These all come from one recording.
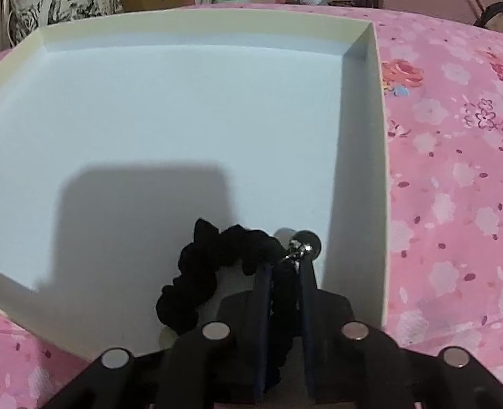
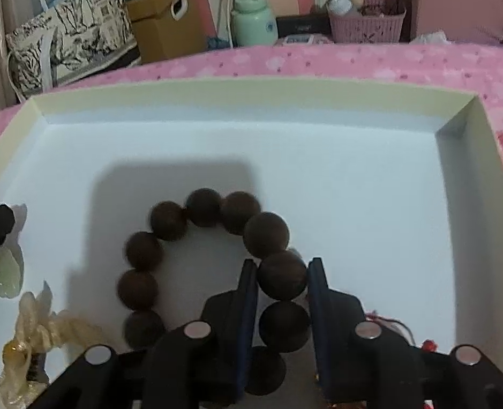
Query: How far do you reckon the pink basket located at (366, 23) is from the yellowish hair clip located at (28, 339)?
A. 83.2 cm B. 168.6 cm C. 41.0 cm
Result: A
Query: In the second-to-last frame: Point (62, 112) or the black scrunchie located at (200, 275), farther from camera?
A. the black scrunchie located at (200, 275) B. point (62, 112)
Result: B
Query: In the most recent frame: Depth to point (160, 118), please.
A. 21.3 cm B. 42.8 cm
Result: A
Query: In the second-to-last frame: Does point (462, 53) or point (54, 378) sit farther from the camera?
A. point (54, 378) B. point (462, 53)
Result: B
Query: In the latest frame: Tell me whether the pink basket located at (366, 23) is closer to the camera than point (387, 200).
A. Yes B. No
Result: B
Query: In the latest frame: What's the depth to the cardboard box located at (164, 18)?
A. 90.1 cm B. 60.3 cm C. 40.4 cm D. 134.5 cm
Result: B
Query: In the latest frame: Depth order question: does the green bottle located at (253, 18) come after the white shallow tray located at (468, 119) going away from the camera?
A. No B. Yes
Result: B
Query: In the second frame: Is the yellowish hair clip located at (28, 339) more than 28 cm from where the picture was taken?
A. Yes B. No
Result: B
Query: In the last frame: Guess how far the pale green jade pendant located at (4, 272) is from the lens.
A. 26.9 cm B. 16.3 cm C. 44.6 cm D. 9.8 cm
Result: B
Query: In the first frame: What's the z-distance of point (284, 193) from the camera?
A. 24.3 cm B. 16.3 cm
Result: B
